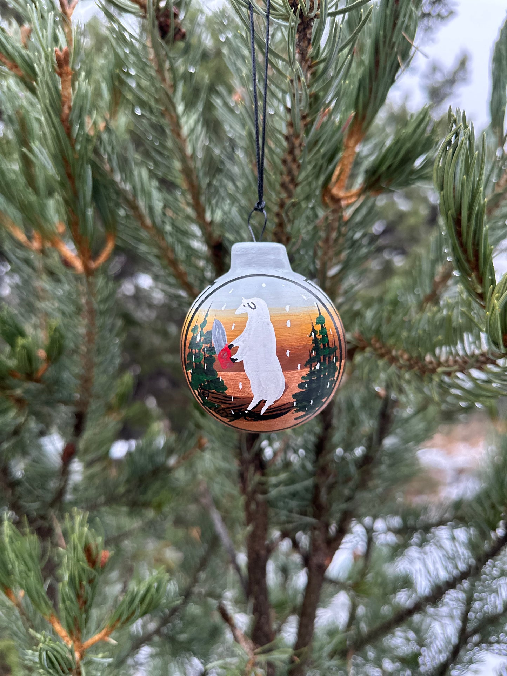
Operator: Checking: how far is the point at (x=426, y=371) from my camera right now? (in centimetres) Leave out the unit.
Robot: 28.9
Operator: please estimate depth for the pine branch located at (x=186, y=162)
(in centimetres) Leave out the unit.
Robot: 30.7
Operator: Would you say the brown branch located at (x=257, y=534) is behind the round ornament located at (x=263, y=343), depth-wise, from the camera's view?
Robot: yes
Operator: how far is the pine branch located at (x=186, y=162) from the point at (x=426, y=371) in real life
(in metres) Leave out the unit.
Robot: 0.153
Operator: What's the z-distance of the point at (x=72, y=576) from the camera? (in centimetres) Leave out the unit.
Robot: 26.6
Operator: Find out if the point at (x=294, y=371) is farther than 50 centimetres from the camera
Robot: no
